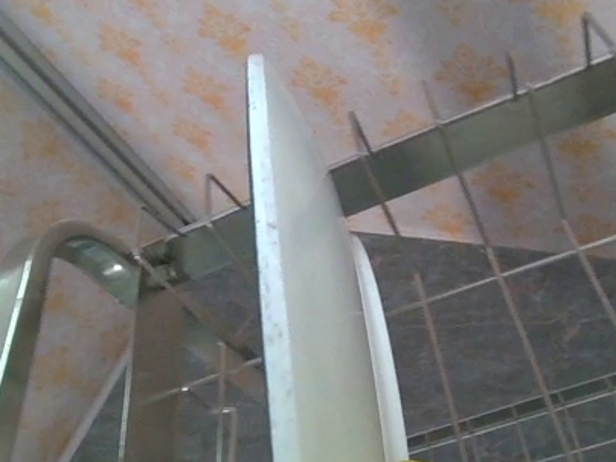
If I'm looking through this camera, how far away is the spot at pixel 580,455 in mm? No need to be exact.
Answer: 423 millimeters
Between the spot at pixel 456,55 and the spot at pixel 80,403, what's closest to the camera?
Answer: the spot at pixel 456,55
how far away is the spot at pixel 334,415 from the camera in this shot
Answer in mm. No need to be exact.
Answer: 71 millimeters
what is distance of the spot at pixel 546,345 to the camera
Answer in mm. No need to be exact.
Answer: 521 millimeters
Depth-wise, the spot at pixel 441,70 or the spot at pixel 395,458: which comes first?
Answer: the spot at pixel 395,458
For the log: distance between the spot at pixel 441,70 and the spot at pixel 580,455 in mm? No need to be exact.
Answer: 311 millimeters
